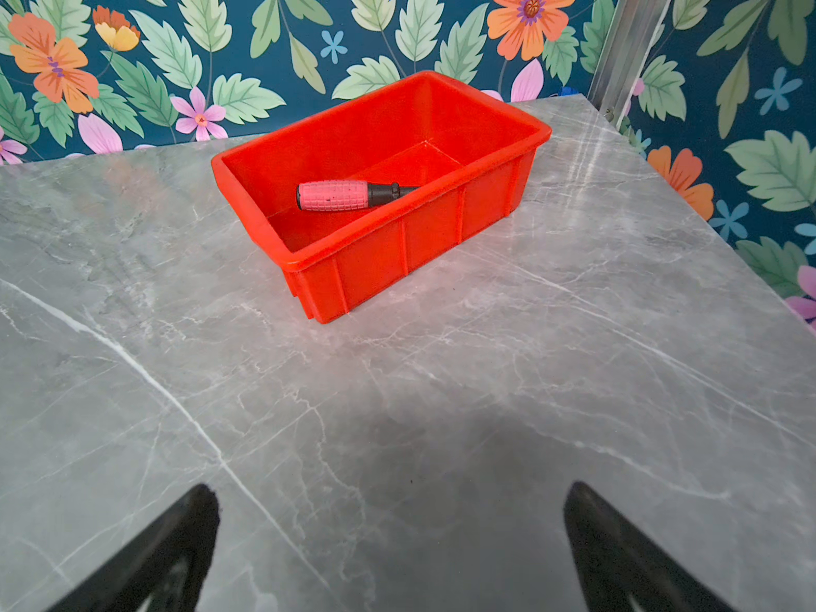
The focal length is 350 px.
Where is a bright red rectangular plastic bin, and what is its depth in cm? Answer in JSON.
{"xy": [378, 258], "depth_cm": 21.0}
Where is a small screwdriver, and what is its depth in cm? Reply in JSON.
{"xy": [339, 195], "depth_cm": 26.4}
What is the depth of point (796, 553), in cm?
13.6
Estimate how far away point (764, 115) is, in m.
0.248
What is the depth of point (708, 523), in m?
0.144
